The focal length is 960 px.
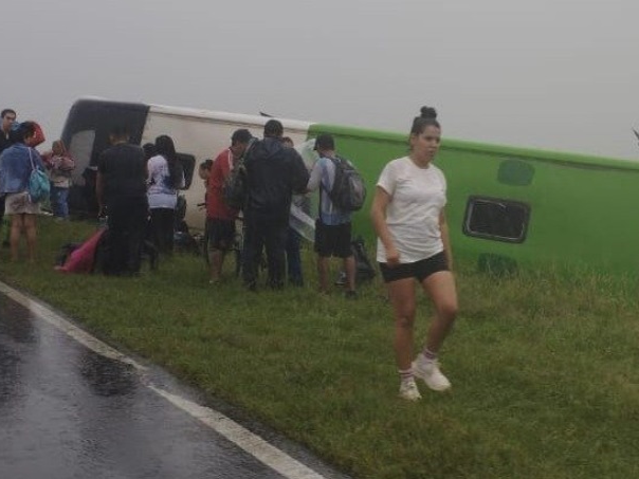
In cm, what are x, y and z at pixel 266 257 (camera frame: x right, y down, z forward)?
(-65, 22, 1160)

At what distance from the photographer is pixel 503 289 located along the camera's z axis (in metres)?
11.0

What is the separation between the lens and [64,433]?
5314 millimetres

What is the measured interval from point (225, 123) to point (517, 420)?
1075 centimetres

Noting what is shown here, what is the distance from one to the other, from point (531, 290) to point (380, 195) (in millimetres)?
5405

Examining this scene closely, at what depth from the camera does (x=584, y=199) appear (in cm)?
1242

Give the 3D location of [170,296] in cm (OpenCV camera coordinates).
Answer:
(-151, 58, 974)

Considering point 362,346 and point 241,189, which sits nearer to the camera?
point 362,346

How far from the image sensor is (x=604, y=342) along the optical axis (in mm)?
8489

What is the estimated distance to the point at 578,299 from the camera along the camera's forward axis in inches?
425

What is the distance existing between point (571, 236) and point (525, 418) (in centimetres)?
697

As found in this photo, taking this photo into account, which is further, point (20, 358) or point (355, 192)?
point (355, 192)

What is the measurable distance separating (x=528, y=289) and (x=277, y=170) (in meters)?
3.35

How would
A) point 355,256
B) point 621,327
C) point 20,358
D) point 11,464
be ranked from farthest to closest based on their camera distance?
point 355,256 → point 621,327 → point 20,358 → point 11,464

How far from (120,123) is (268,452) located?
12586mm

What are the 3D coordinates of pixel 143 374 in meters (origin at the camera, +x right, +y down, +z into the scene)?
(-1.22, 0.94, 6.65)

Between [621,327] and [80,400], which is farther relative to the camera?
[621,327]

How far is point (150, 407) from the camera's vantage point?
5866mm

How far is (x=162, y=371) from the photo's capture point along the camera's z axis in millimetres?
6770

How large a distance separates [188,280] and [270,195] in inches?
66.5

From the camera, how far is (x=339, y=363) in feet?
22.9

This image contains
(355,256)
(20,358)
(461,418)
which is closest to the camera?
(461,418)

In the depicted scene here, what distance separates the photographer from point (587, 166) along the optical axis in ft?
40.9
